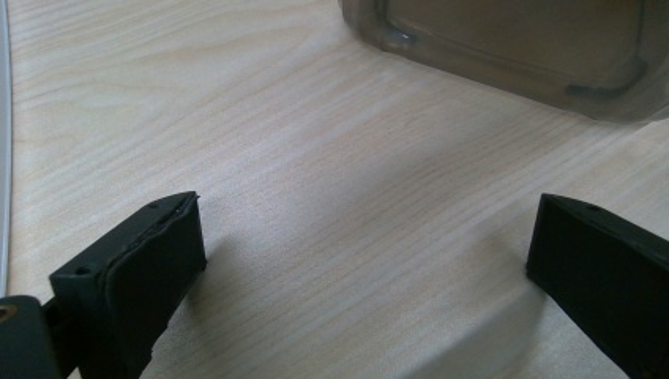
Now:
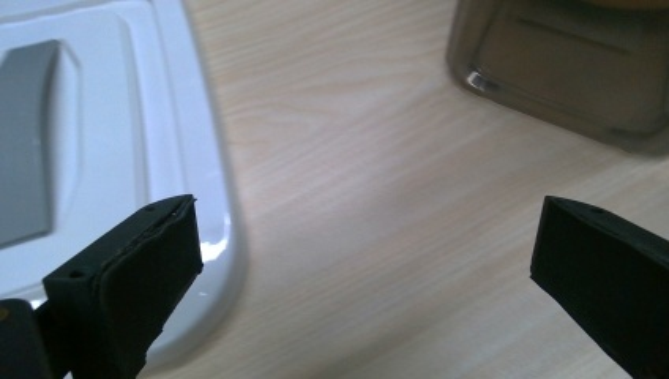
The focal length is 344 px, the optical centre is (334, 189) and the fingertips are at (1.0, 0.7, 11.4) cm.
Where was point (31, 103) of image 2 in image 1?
out of view
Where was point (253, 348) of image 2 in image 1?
out of view
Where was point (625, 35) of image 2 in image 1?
out of view
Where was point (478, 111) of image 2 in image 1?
[386, 72]
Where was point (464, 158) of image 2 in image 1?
[362, 141]
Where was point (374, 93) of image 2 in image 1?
[241, 58]
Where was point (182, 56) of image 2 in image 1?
out of view
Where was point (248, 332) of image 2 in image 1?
out of view
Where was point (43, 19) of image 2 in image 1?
out of view
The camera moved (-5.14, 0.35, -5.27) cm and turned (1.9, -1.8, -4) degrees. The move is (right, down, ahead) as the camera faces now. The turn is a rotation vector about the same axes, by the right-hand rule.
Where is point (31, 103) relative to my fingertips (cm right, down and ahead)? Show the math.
Same point in image 1: out of view, so can't triangulate
Depth ≈ 16.4 cm
Right of the camera ≈ -14.6 cm
Down from the camera ≈ -4.2 cm
Offset = (right, down, depth) - fingertips = (-14.6, -4.2, 16.4) - (1.0, 0.7, 11.4) = (-15.6, -4.9, 5.0) cm
Between the fingers? no
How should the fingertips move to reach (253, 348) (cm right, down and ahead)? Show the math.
Same point in image 1: out of view, so can't triangulate
Depth ≈ 13.2 cm
Right of the camera = (x - centre x) * depth / focal length = (253 - 334) * 13.2 / 344 = -3.1 cm
Down from the camera = (y - centre y) * depth / focal length = (348 - 189) * 13.2 / 344 = 6.1 cm
Offset = (right, down, depth) - fingertips = (-3.1, 6.1, 13.2) - (1.0, 0.7, 11.4) = (-4.1, 5.4, 1.8) cm
Between the fingers? no
